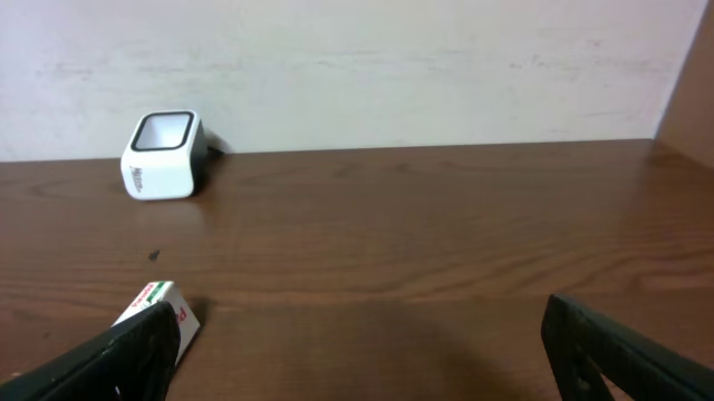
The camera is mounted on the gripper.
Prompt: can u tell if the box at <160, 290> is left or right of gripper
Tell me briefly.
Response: Left.

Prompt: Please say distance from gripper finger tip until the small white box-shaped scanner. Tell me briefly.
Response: roughly 44.8cm

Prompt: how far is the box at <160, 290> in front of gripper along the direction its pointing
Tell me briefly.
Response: 14.0cm in the pointing direction.

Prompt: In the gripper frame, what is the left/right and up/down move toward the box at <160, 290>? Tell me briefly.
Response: It's 14.4cm left and 10.0cm down in the gripper's frame.

